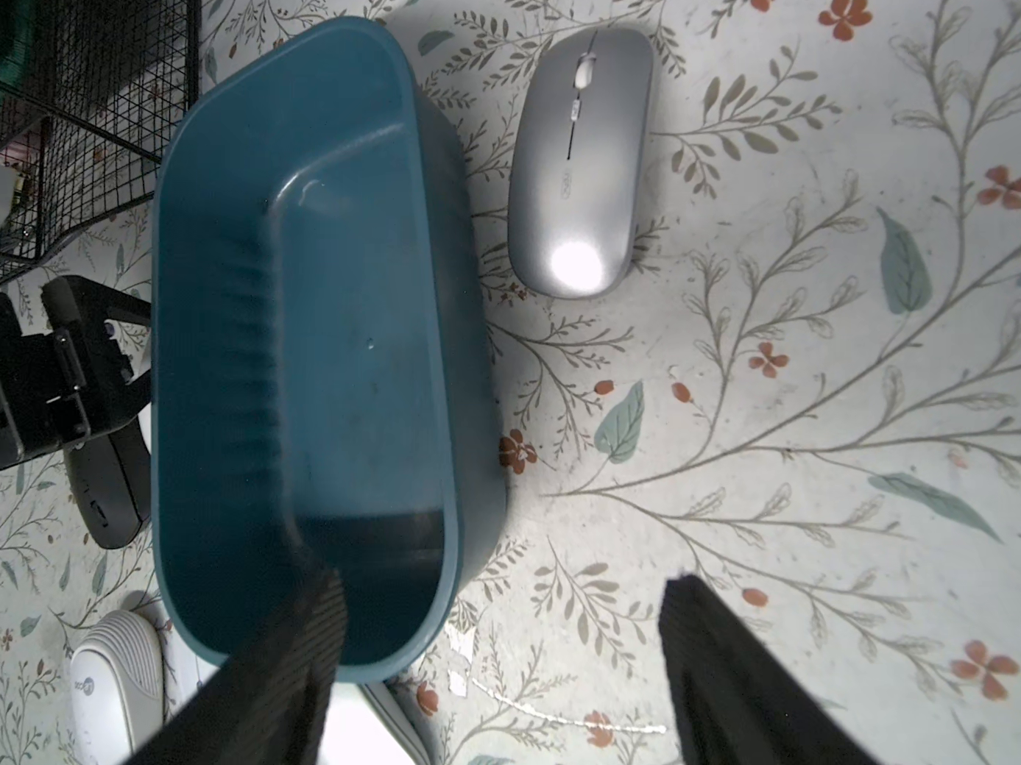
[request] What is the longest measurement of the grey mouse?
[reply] 4.3 inches.
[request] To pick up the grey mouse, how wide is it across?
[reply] 2.1 inches.
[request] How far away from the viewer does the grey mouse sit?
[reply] 8.0 inches.
